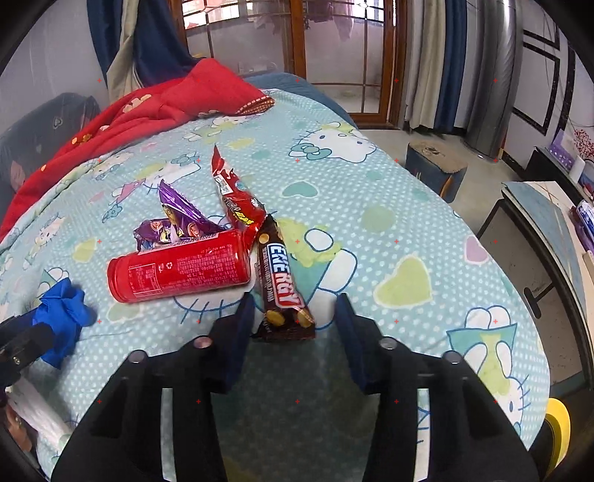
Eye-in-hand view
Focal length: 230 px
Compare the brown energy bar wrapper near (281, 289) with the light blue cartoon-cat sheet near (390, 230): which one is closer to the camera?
brown energy bar wrapper
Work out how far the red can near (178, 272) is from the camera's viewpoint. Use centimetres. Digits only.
11.4
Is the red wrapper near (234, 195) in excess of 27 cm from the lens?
Nope
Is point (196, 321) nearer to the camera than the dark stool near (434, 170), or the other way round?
point (196, 321)
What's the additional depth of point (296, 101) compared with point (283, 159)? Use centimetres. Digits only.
11.8
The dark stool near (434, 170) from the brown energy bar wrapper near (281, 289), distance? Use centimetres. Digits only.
105.6
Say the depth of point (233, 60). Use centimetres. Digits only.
116.7
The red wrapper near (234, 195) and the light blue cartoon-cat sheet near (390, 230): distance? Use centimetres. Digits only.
11.5
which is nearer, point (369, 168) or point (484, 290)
point (484, 290)
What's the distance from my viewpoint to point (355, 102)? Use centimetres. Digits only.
159.5
